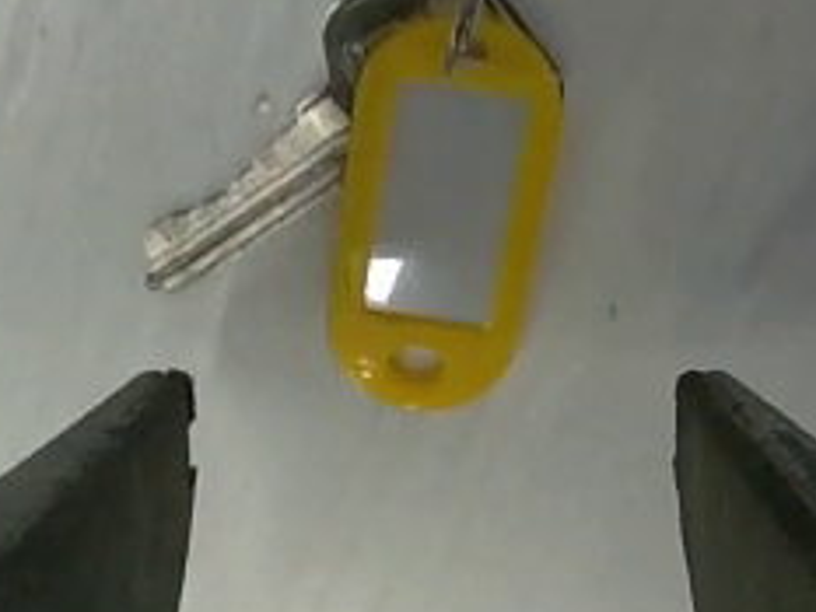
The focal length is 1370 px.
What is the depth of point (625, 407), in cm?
16.4
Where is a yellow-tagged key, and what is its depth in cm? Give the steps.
Position in the image: (457, 117)
Edge pixels: (348, 147), (552, 176)
Apparent size = sqrt((552 - 348)^2 + (176 - 147)^2) = 206 px
Actual size: about 2.2 cm
Distance = focal length * actual size / apparent size = 1370 * 2.2 / 206 = 14.6 cm
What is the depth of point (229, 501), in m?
0.17
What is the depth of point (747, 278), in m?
0.16
